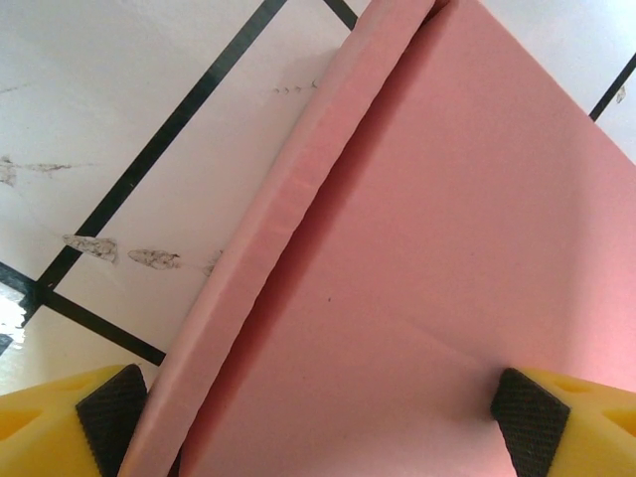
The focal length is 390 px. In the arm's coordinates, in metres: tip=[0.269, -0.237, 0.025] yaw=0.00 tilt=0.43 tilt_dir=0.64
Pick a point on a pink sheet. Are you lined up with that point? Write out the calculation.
Pink sheet: pixel (359, 313)
Going straight down, the gripper lands at: (322, 383)
Gap right in the picture ≈ 0.002 m
Gap up in the picture ≈ 0.023 m
Picture right, in the arm's axes = (cos(yaw), sin(yaw)) = (cos(0.00), sin(0.00)) = (1.000, 0.000)
Picture up, in the arm's axes = (-sin(yaw), cos(yaw)) = (0.000, 1.000)
Move = gap right × picture right + gap up × picture up = 0.002 × (1.000, 0.000) + 0.023 × (0.000, 1.000) = (0.002, 0.023) m
New position = tip + move = (0.269, -0.237) + (0.002, 0.023) = (0.271, -0.214) m
Length of the move = √(0.002² + 0.023²) = 0.023 m
Lined up (within 0.02 m)? 0.023 ≥ 0.02, so no
